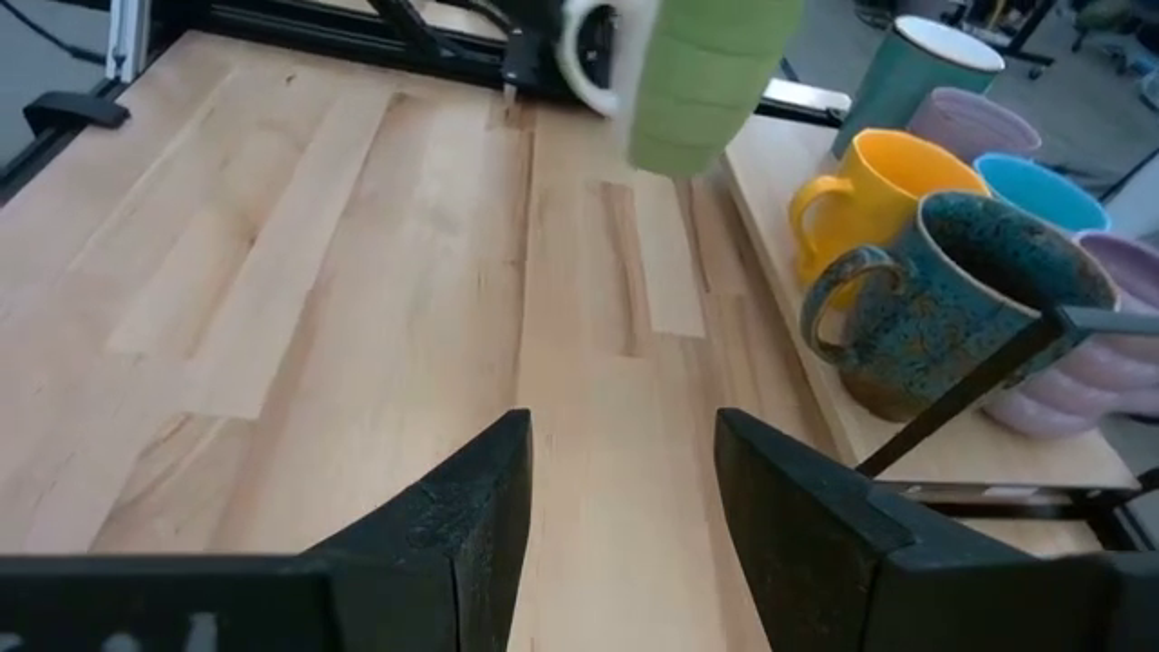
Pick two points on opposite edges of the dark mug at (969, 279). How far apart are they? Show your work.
Real size ≈ 14.0 cm
Endpoints: (825, 359), (1056, 231)
Apparent size = √((1056 − 825)² + (359 − 231)²) = 264 px
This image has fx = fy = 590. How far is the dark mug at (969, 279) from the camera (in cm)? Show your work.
Distance = focal length × real size ÷ apparent size = 590 × 14.0 ÷ 264 = 31.3 cm
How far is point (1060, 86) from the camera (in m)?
3.747
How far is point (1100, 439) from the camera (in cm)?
37.6
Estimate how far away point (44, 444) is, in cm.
28.1
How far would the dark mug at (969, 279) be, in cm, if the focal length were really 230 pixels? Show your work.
Distance = focal length × real size ÷ apparent size = 230 × 14.0 ÷ 264 = 12.2 cm
